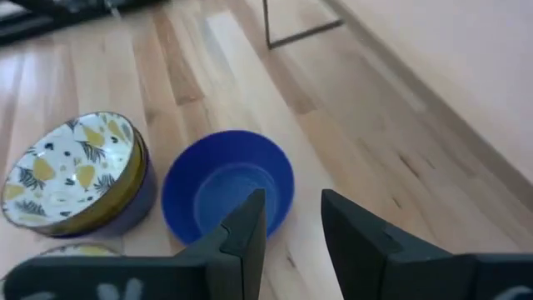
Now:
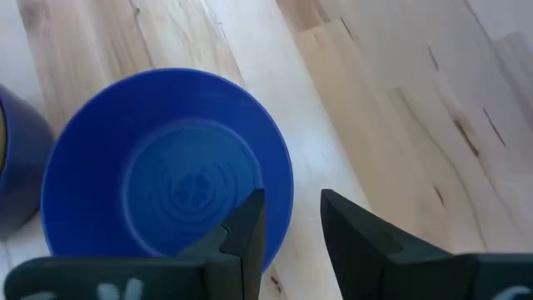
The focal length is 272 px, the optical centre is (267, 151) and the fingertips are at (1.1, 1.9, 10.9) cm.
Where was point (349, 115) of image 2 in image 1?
[331, 155]
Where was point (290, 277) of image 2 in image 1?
[299, 256]
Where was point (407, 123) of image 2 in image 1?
[368, 158]
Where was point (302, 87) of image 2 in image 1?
[302, 141]
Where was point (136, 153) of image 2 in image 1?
[202, 184]
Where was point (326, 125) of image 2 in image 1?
[316, 161]
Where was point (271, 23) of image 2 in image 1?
[282, 112]
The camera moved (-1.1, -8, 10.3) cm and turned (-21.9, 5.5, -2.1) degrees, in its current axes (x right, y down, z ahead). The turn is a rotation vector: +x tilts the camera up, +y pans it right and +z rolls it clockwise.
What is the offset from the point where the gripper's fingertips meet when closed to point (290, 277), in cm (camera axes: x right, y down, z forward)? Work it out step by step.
In image 1: (299, 256)
Lens distortion: small
With the camera's turn undone = (299, 256) rotated by (21.9, -5.5, 2.1) degrees = (269, 147)
Disparity in y = 147 - 277 = -130 px
Pixels from centre = 147 - 151 = -4 px
Depth = (focal length * move down - pixels from centre * move ahead) / disparity = (272 * (-8) - (-4) * 10.3) / (-130) = (-2176 - (-41.2)) / (-130) = -2134.8 / (-130) = 16.4 cm
Right of the camera = (x - centre x) * depth / focal length = (290 - 267) * 16.4 / 272 = 1.4 cm
Down from the camera = (y - centre y) * depth / focal length = (277 - 151) * 16.4 / 272 = 7.6 cm
Offset = (right, down, depth) - fingertips = (1.4, 7.6, 16.4) - (1.1, 1.9, 10.9) = (0.3, 5.7, 5.5) cm
If I closed now, would that point be between the fingertips? no
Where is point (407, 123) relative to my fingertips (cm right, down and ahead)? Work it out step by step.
In image 1: (368, 158)
Lens distortion: small
With the camera's turn undone = (368, 158) rotated by (21.9, -5.5, 2.1) degrees = (346, 55)
Disparity in y = 55 - 123 = -68 px
Pixels from centre = 55 - 151 = -96 px
Depth = (focal length * move down - pixels from centre * move ahead) / disparity = (272 * (-8) - (-96) * 10.3) / (-68) = (-2176 - (-988.8)) / (-68) = -1187.2 / (-68) = 17.5 cm
Right of the camera = (x - centre x) * depth / focal length = (407 - 267) * 17.5 / 272 = 9.0 cm
Down from the camera = (y - centre y) * depth / focal length = (123 - 151) * 17.5 / 272 = -1.8 cm
Offset = (right, down, depth) - fingertips = (9.0, -1.8, 17.5) - (1.1, 1.9, 10.9) = (7.9, -3.7, 6.6) cm
If I closed now, would that point be between the fingertips? no
